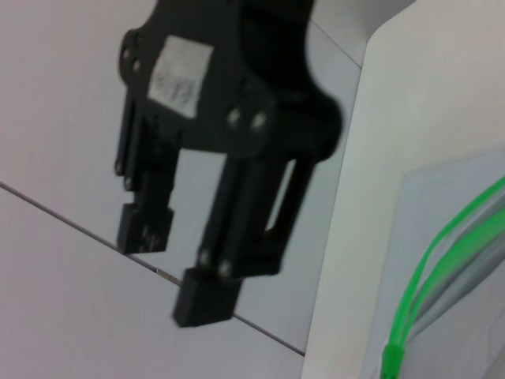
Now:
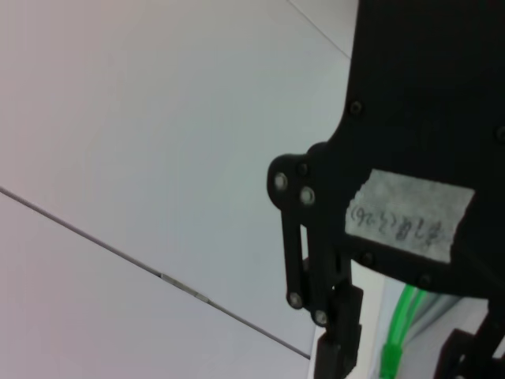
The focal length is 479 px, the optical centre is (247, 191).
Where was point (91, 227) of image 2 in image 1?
[87, 220]
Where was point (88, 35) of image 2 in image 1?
[87, 29]
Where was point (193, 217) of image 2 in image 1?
[189, 213]
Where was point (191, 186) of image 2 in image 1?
[188, 182]
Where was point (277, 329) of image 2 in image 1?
[272, 326]
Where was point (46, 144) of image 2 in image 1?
[43, 137]
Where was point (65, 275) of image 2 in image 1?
[59, 269]
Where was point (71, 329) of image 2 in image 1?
[65, 322]
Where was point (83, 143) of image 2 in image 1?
[79, 137]
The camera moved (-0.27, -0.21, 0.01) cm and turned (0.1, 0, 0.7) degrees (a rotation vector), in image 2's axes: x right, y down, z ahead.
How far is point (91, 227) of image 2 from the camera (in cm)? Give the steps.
In image 1: (87, 220)
Lens distortion: small
Corrected for the turn = (87, 220) rotated by (-0.1, 0, -0.7) degrees = (87, 223)
Parallax in x = 87 - 91 = -4 px, too small to triangulate
Depth by eye: about 34.8 cm
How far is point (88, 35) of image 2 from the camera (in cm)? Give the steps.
In image 1: (87, 29)
Lens distortion: small
Corrected for the turn = (87, 29) rotated by (-0.1, 0, -0.7) degrees = (85, 32)
Parallax in x = 85 - 88 = -3 px, too small to triangulate
Depth by eye: about 38.2 cm
